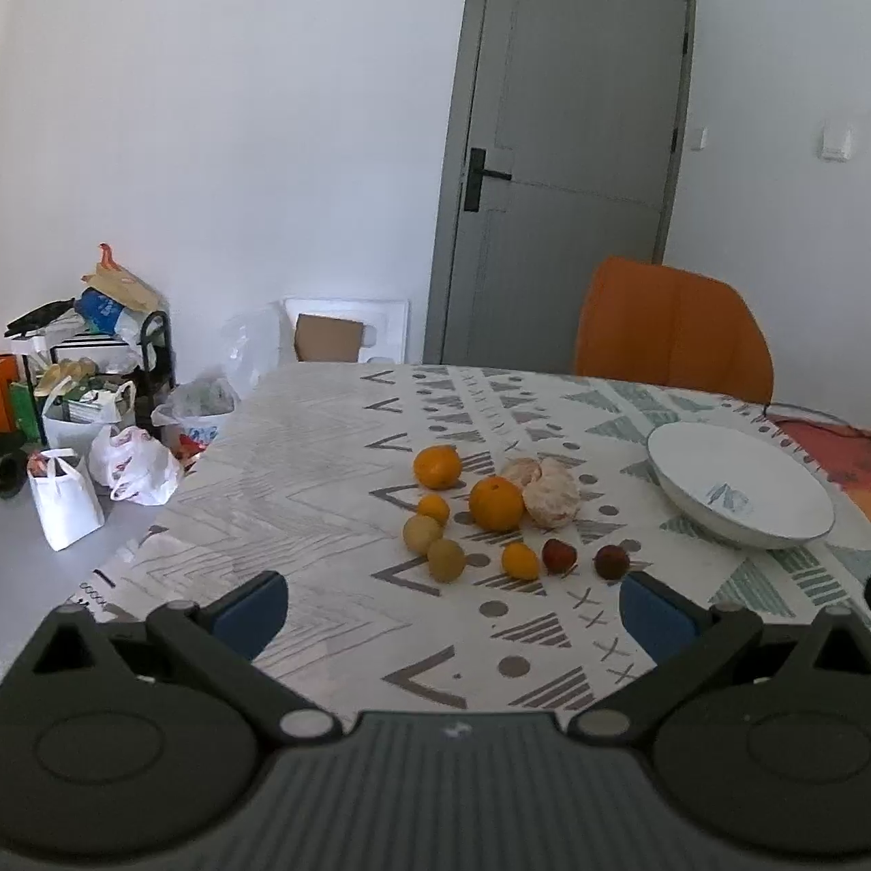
- Grasp planning: width of the small orange at column 497, row 506? Measure in metres. No need to be exact.
- ~0.04 meters
- Which is the closer of the two, the yellow fruit at column 433, row 506 or the white plate at column 732, row 481?
- The yellow fruit
